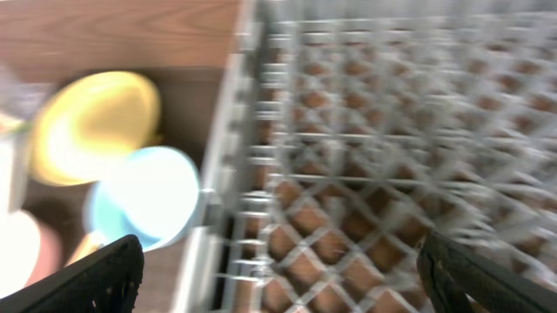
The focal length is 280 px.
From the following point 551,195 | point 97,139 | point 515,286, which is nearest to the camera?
point 515,286

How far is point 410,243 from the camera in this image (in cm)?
28.6

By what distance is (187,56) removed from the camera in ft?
1.483

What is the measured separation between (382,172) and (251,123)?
162 mm

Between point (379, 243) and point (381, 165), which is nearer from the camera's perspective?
point (379, 243)

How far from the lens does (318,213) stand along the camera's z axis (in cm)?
31.4

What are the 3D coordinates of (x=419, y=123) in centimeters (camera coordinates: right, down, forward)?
(17.2, -3.8, 33.9)

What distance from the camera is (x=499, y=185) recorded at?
11.59 inches

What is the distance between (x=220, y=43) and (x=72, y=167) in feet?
0.926

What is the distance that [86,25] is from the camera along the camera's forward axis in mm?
525

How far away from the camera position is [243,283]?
0.291 m

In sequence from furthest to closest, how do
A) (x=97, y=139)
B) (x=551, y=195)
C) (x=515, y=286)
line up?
(x=97, y=139), (x=551, y=195), (x=515, y=286)

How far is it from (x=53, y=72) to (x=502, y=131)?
26.36 inches

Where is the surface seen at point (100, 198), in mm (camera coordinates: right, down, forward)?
(-194, 48, 311)

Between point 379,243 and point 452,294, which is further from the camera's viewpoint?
point 379,243

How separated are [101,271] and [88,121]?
0.426 m

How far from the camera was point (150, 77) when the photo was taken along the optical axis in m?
0.440

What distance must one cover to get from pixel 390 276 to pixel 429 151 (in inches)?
5.74

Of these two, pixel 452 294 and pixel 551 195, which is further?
pixel 551 195

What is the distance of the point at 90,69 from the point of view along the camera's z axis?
1.539 feet

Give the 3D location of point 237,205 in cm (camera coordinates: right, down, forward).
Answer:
(-4.1, 5.3, 29.7)

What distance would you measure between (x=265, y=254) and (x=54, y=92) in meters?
0.434

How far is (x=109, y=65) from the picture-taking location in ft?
1.535
